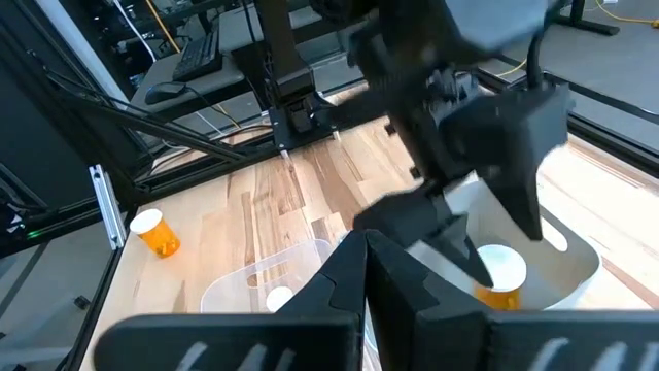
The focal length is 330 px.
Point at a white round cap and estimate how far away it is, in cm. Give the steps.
Location: (505, 262)
Edges: (497, 244), (513, 290)
Span in pixels = √((513 − 497)² + (290 − 244)²) = 49 px
Real span ≈ 4.3 cm
Distance from the camera = focal length × real span ÷ span in pixels = 330 × 4.3 ÷ 49 = 29.0 cm
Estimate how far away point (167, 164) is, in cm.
74.0
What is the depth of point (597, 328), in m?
0.034
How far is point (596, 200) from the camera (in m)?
0.390
